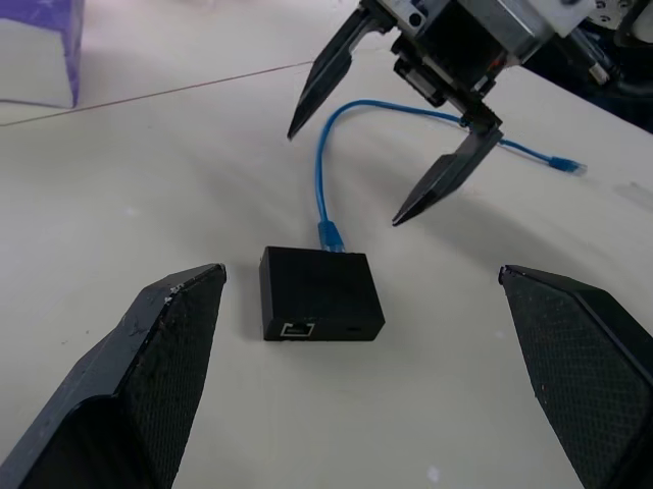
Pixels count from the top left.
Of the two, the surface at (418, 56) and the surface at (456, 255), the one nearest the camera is the surface at (418, 56).
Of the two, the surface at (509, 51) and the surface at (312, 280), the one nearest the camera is the surface at (509, 51).
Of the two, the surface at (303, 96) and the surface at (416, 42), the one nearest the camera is the surface at (416, 42).
